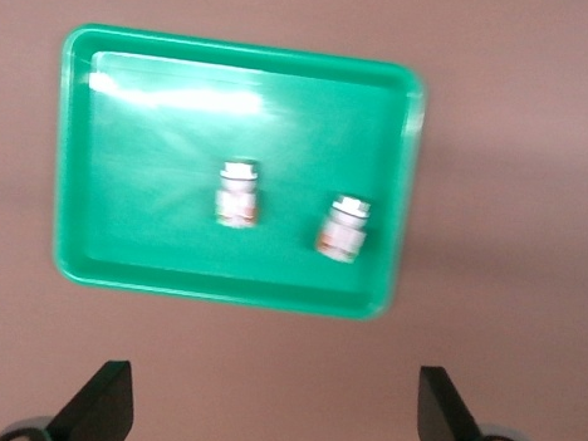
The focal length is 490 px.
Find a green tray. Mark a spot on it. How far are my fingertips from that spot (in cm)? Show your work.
Where the fingertips would meet: pixel (276, 394), depth ~ 16.4 cm
Green tray: pixel (158, 107), depth ~ 47.7 cm
Ahead = object depth - fingertip depth = 47.7 - 16.4 = 31.3 cm
Right of the fingertips ~ -13.5 cm
Down from the fingertips ~ -16.3 cm
Distance = sqrt(ahead**2 + right**2 + down**2) = sqrt(31.3**2 + (-13.5)**2 + (-16.3)**2) = 37.8 cm
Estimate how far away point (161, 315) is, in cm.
51.8
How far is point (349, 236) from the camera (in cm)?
46.6
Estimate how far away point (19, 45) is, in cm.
46.4
